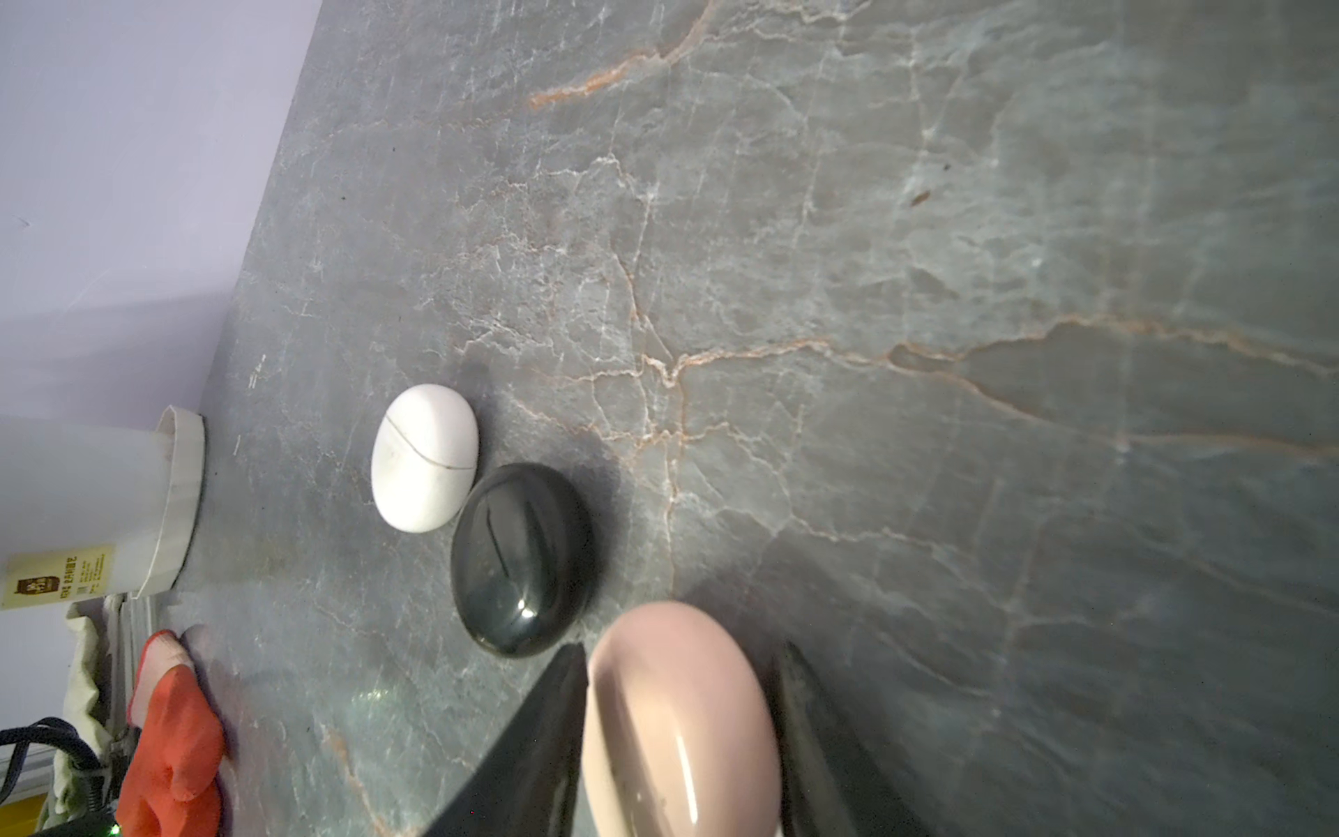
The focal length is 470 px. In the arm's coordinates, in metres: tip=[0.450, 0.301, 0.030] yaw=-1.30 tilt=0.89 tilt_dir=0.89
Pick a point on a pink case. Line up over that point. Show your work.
Pink case: pixel (677, 724)
Going straight down, the gripper lands at: (671, 669)
Error right in the image ~ 0.011 m
Error up in the image ~ -0.003 m
Image right, in the arm's axes = (cos(yaw), sin(yaw)) = (cos(-1.30), sin(-1.30)) = (0.267, -0.964)
Image up, in the arm's axes = (-sin(yaw), cos(yaw)) = (0.964, 0.267)
Move = error right * image right + error up * image up = 0.011 * (0.267, -0.964) + (-0.003) * (0.964, 0.267) = (0.000, -0.011) m
Target = tip + move = (0.450, 0.301) + (0.000, -0.011) = (0.450, 0.290) m
Distance to move = sqrt(0.000**2 + (-0.011)**2) = 0.011 m
Lined up before the move (within 0.02 m)? 0.011 < 0.02, so yes
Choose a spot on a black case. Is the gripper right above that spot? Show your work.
Black case: pixel (522, 559)
Going straight down, the gripper lands at: (671, 669)
Error right in the image ~ -0.046 m
Error up in the image ~ 0.019 m
Image right, in the arm's axes = (cos(yaw), sin(yaw)) = (cos(-1.30), sin(-1.30)) = (0.267, -0.964)
Image up, in the arm's axes = (-sin(yaw), cos(yaw)) = (0.964, 0.267)
Move = error right * image right + error up * image up = -0.046 * (0.267, -0.964) + 0.019 * (0.964, 0.267) = (0.006, 0.049) m
Target = tip + move = (0.450, 0.301) + (0.006, 0.049) = (0.456, 0.350) m
Distance to move = sqrt(0.006**2 + 0.049**2) = 0.049 m
Lined up (within 0.02 m)? 0.049 >= 0.02, so no
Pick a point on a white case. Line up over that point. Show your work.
White case: pixel (424, 457)
Going straight down, the gripper lands at: (671, 669)
Error right in the image ~ -0.098 m
Error up in the image ~ 0.046 m
Image right, in the arm's axes = (cos(yaw), sin(yaw)) = (cos(-1.30), sin(-1.30)) = (0.267, -0.964)
Image up, in the arm's axes = (-sin(yaw), cos(yaw)) = (0.964, 0.267)
Move = error right * image right + error up * image up = -0.098 * (0.267, -0.964) + 0.046 * (0.964, 0.267) = (0.018, 0.107) m
Target = tip + move = (0.450, 0.301) + (0.018, 0.107) = (0.468, 0.408) m
Distance to move = sqrt(0.018**2 + 0.107**2) = 0.109 m
Lined up before the move (within 0.02 m)? 0.109 >= 0.02, so no
